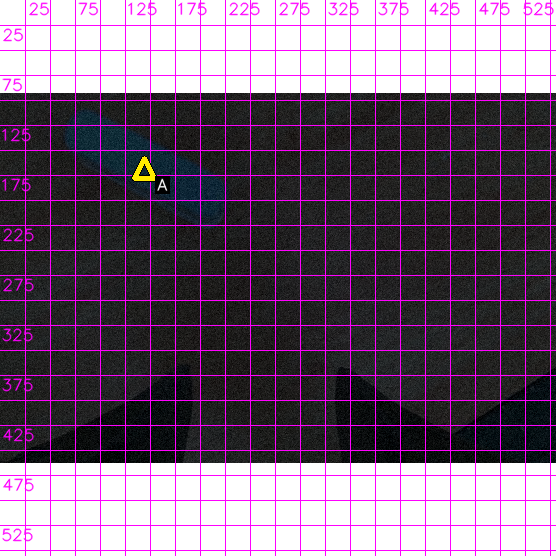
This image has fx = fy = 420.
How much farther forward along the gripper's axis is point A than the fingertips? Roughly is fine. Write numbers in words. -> fifteen centimetres
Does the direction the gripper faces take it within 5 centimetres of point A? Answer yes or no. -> no
